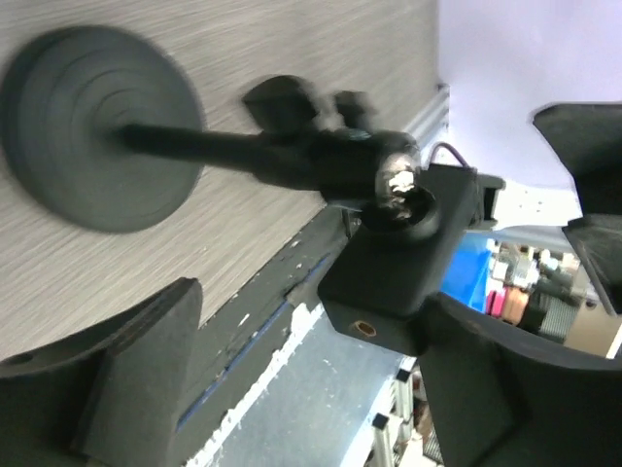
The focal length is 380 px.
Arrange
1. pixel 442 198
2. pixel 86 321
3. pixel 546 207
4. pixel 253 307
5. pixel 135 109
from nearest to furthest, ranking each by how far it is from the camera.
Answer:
pixel 442 198 → pixel 135 109 → pixel 86 321 → pixel 253 307 → pixel 546 207

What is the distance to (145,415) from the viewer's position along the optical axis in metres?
0.098

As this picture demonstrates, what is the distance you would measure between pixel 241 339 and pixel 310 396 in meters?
0.187

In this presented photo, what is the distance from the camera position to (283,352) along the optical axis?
41.4 cm

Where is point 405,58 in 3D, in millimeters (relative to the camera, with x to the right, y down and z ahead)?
(129, -243, 523)

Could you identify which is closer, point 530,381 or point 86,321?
point 530,381

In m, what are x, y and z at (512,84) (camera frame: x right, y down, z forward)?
(0.338, -0.255, 0.636)

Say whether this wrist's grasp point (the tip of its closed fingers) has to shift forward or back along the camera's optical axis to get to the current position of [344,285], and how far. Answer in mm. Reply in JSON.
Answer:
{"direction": "back", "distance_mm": 18}

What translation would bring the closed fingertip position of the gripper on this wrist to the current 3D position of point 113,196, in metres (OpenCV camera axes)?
(-0.105, -0.040, 0.058)

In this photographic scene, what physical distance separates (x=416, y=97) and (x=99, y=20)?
484 mm

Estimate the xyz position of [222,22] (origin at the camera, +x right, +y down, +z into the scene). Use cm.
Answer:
(-6.2, -14.8, 26.3)

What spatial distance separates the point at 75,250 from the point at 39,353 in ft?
0.532

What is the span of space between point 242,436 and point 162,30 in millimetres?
361

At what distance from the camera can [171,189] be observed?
238 mm

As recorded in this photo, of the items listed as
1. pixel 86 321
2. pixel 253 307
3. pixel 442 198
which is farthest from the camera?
pixel 253 307

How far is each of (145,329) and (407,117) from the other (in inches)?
21.58

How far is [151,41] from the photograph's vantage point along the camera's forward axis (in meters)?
0.224

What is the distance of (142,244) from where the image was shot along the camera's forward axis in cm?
24.8

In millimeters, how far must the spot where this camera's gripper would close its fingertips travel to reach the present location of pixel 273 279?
231

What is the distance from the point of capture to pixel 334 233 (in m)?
0.458

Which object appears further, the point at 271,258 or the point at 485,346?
the point at 271,258

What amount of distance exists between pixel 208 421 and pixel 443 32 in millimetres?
669

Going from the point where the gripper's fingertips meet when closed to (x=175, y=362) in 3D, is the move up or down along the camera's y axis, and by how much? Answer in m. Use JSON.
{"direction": "down", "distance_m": 0.022}

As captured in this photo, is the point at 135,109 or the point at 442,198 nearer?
the point at 442,198

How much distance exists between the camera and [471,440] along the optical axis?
0.092 metres

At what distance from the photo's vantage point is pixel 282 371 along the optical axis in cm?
42.0

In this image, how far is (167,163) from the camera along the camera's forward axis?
0.231 meters
